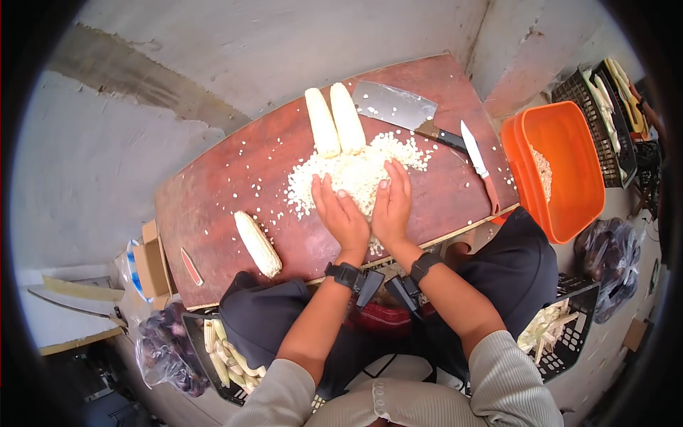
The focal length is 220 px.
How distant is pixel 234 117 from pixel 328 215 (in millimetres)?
349

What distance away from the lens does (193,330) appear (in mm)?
599

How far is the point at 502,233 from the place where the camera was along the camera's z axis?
34.0 centimetres

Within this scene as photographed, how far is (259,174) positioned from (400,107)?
338 mm

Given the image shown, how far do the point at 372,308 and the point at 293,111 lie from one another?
519 millimetres

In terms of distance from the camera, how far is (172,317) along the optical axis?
28.64 inches

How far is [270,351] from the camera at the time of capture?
28.3 cm

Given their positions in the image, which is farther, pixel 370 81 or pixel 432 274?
pixel 370 81

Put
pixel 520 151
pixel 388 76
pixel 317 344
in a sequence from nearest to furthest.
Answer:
1. pixel 317 344
2. pixel 520 151
3. pixel 388 76

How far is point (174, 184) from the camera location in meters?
0.50

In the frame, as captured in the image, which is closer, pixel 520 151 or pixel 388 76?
pixel 520 151

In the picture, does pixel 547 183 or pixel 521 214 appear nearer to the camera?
pixel 521 214

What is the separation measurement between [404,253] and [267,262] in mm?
262

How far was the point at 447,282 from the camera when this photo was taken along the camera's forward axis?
0.28 m

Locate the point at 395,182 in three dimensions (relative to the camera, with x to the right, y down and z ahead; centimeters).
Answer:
(9.0, -5.4, 35.2)

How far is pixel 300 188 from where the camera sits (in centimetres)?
43.7

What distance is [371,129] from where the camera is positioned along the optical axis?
0.42 metres

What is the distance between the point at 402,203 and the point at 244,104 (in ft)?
1.35

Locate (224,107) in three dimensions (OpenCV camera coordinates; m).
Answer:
(-0.266, -0.245, 0.400)

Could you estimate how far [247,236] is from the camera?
421 millimetres

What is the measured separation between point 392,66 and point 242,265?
591 millimetres

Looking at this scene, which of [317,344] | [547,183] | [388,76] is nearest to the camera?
[317,344]

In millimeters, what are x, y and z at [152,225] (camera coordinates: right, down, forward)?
(-812, 44, 668)
